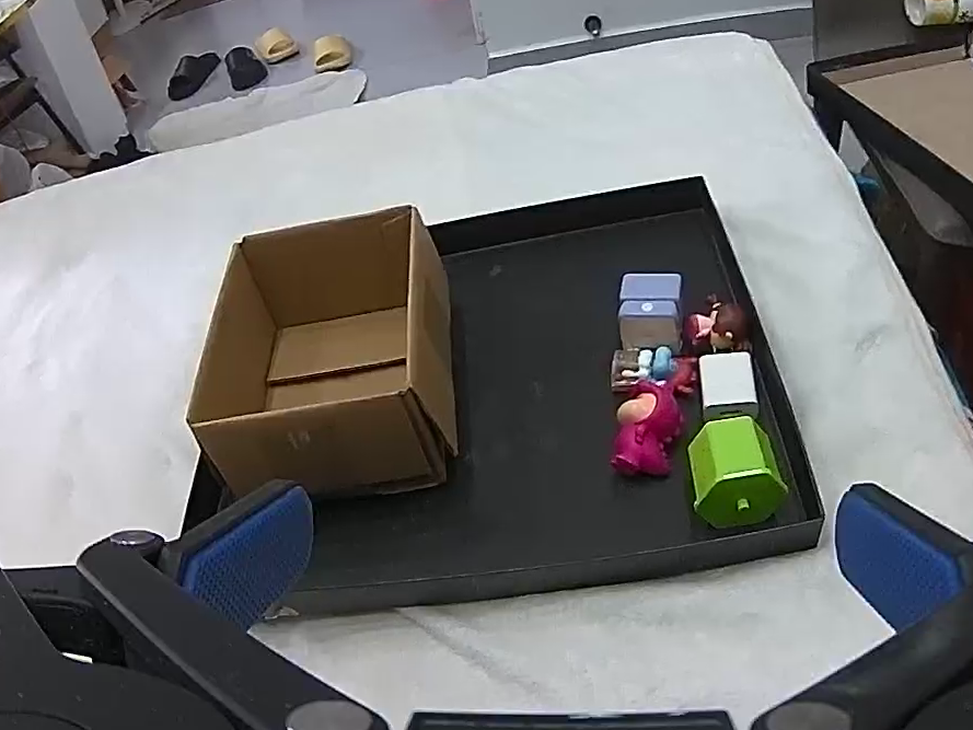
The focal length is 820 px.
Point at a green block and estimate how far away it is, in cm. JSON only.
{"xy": [740, 486], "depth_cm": 46.6}
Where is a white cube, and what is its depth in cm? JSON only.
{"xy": [727, 372], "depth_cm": 56.4}
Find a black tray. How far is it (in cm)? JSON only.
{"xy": [533, 510], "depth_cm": 52.5}
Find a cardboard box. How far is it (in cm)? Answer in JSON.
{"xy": [326, 352], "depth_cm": 64.9}
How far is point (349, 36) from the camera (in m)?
2.411
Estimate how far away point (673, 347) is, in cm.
59.3
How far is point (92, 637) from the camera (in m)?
0.075
